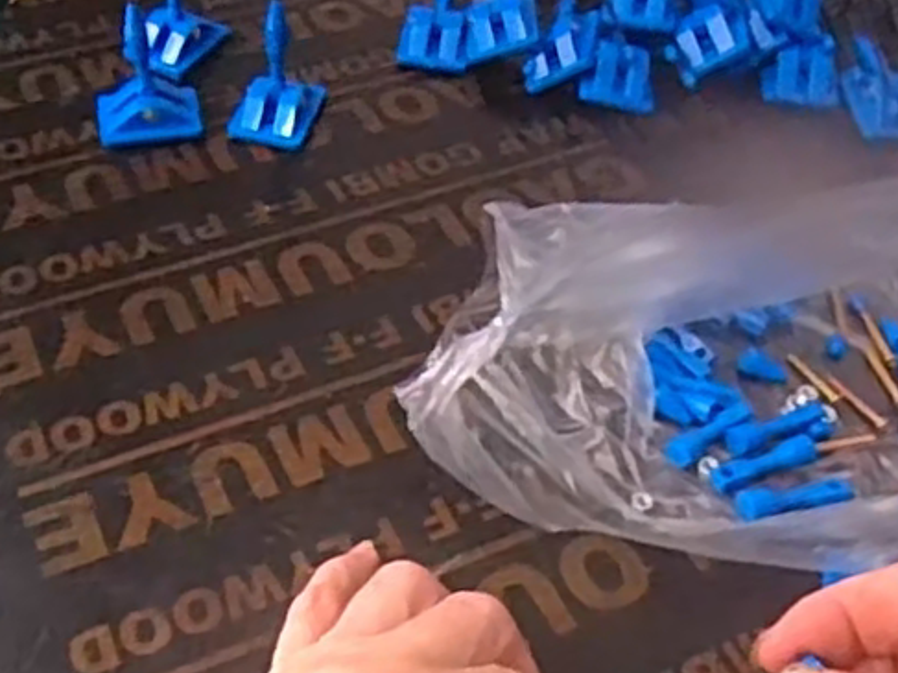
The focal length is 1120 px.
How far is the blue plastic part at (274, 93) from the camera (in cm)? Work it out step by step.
Opposite edges: (281, 0), (233, 140)
Physical span ≈ 6.5 cm
Apparent span = √((281 - 233)² + (140 - 0)²) = 148 px
Distance from the camera = focal length · physical span / apparent span = 1120 · 6.5 / 148 = 49.2 cm
